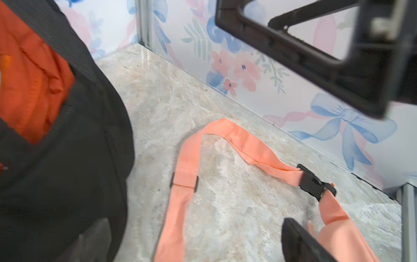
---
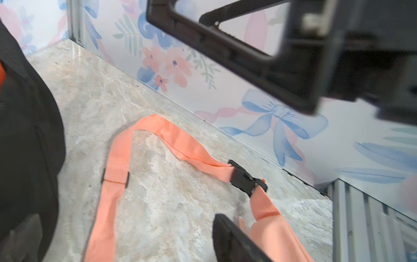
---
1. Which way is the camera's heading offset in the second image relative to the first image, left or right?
right
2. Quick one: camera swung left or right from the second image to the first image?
left
